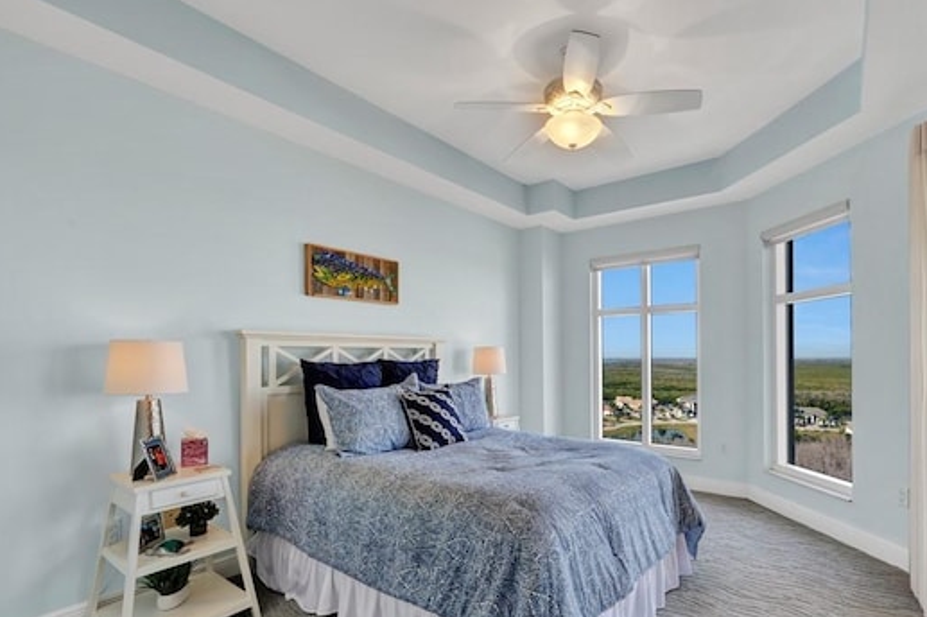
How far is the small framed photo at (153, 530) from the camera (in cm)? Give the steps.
Opposite edges: (152, 514), (152, 548)
Physical span ~ 15.5 cm
Span in pixels = 548 - 514 = 34 px
Focal length ~ 470 px
Distance from the camera = focal length * physical span / span in pixels = 470 * 15.5 / 34 = 214.3 cm
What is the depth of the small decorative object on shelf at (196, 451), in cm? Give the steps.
Opposite edges: (193, 429), (193, 468)
Physical span ~ 18.5 cm
Span in pixels = 468 - 429 = 39 px
Distance from the camera = focal length * physical span / span in pixels = 470 * 18.5 / 39 = 222.9 cm
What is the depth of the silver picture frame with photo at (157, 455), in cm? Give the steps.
Opposite edges: (151, 436), (164, 478)
Physical span ~ 19.0 cm
Span in pixels = sqrt((164 - 151)**2 + (478 - 436)**2) = 44 px
Distance from the camera = focal length * physical span / span in pixels = 470 * 19.0 / 44 = 203.0 cm
